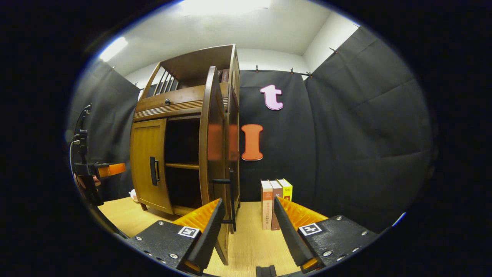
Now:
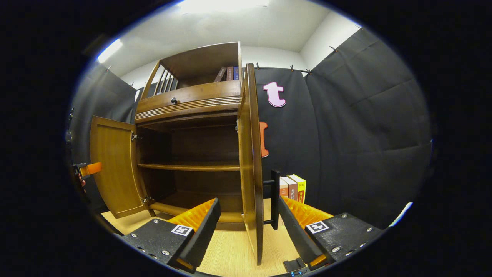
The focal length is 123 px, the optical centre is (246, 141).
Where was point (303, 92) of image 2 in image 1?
[302, 96]
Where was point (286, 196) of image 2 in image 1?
[272, 199]
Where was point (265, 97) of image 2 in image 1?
[262, 99]
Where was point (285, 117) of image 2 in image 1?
[281, 121]
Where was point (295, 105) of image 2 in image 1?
[293, 108]
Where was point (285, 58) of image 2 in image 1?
[286, 61]
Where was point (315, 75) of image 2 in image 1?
[316, 79]
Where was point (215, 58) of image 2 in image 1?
[212, 60]
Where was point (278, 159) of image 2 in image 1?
[272, 163]
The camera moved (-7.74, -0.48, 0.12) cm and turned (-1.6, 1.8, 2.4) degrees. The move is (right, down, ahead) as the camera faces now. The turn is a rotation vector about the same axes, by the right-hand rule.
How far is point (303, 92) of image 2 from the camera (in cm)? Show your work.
Same point in image 1: (302, 96)
Lens distortion: too large to triangulate
Depth by eye ~ 110.6 cm
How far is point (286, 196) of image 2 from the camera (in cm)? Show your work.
Same point in image 1: (272, 199)
Lens distortion: too large to triangulate
Depth by eye ~ 49.6 cm
